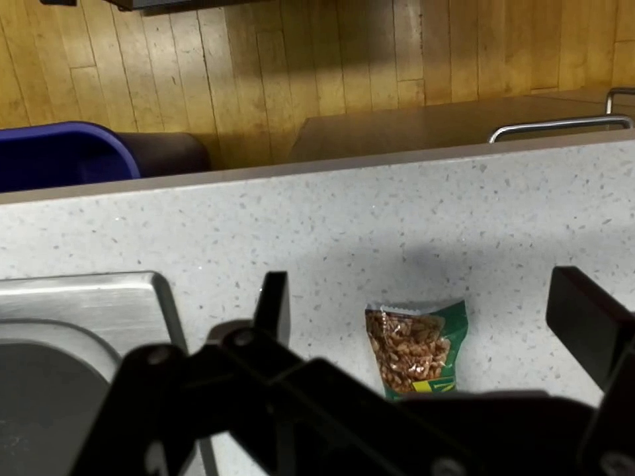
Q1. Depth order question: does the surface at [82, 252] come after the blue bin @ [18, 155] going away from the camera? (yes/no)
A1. No.

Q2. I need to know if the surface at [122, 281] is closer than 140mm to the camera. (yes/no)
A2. No.

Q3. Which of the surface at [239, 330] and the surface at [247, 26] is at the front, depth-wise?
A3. The surface at [239, 330].

